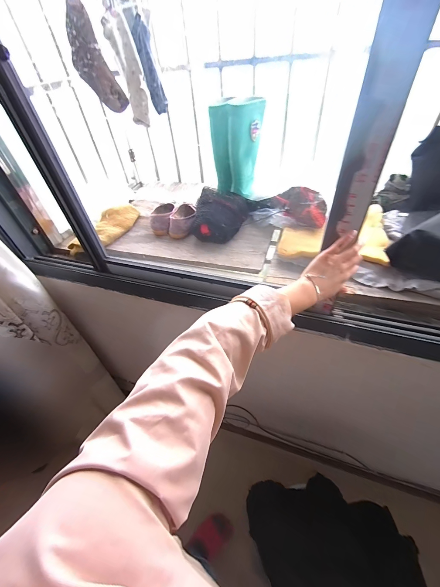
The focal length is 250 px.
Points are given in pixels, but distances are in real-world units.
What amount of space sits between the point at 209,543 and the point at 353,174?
1.278 m

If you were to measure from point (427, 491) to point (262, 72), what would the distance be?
1687 mm

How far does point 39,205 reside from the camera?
844mm

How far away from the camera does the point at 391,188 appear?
2.592 ft

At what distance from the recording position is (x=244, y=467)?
1.114m

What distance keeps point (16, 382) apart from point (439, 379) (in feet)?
6.918

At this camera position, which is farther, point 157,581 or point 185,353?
point 185,353

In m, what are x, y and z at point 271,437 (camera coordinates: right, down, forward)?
(0.229, 0.644, 1.129)

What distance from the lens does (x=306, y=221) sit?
72.4 cm

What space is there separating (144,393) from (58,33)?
110.3 cm

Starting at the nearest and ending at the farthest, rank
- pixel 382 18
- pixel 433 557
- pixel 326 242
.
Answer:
1. pixel 382 18
2. pixel 326 242
3. pixel 433 557

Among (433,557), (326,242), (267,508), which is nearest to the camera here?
(326,242)

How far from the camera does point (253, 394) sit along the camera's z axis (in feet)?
3.873

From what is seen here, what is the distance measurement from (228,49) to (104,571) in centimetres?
113.7

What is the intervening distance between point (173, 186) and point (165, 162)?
0.363ft

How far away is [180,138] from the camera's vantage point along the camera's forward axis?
3.405 feet

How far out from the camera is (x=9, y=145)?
0.710 m

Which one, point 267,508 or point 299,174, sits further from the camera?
point 299,174

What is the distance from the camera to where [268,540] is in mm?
761

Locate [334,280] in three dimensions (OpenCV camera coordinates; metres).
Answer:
(0.193, -0.022, 0.426)

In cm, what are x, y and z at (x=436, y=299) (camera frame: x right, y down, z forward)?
(47.8, 1.4, 56.0)

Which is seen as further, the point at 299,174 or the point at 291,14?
the point at 299,174

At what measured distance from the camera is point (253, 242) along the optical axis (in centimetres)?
78.2
